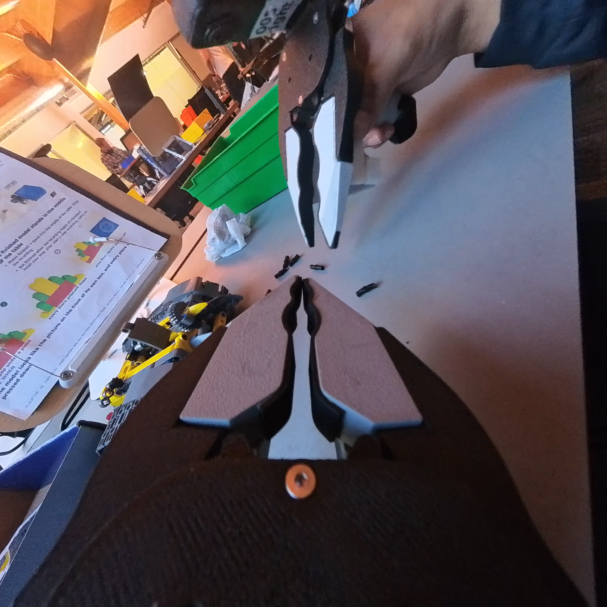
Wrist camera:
- I'm wondering how far the point at column 304, row 374 is from the crumpled white wrapper @ column 226, row 236.
A) 0.298 metres
B) 1.407 metres
C) 0.648 metres
D) 0.137 metres
- A)
- Say the depth of the pin @ column 317, row 267.
A) 0.254 metres
B) 0.468 metres
- A)
- From the camera's point of view, is the point at column 519, row 298 more than 0.3 metres away?
A) No
B) Yes
- A)
- Next: depth of the person @ column 111, row 157 minus depth of the blue box @ column 33, row 466.
A) 4.086 metres
B) 2.036 metres
- A)
